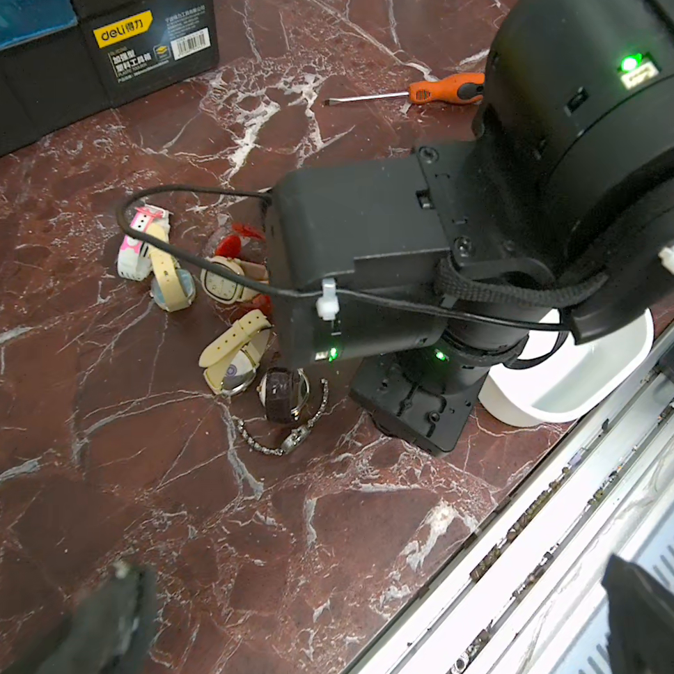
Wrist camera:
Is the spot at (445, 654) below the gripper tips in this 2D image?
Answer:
Yes.
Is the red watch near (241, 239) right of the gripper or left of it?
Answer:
Left for the red watch near (241, 239).
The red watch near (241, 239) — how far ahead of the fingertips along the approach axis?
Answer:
0.359 m or so.
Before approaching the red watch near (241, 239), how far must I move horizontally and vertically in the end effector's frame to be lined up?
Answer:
It's 0.126 m left and 0.047 m down.
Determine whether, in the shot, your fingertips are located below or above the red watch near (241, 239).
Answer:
The fingertips appear below the red watch near (241, 239) in the shot.
